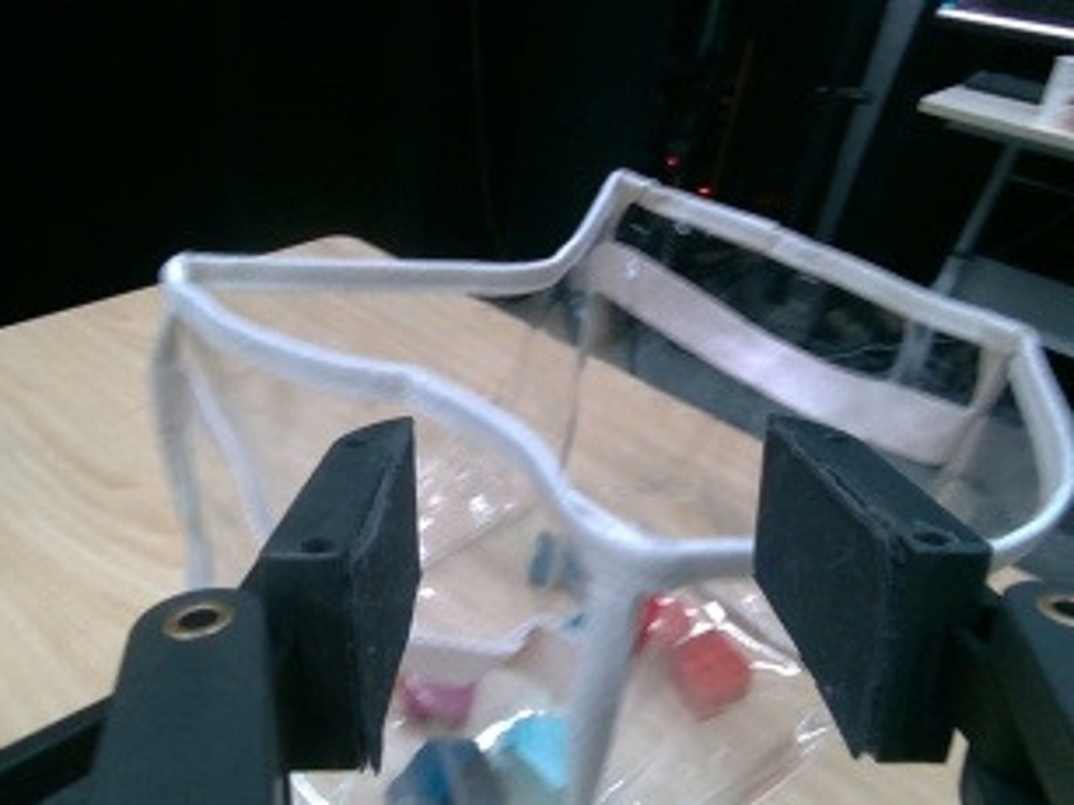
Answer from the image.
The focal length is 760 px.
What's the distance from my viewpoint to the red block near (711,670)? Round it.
The red block near (711,670) sits about 38 cm away.
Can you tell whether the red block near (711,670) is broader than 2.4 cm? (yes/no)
Yes.
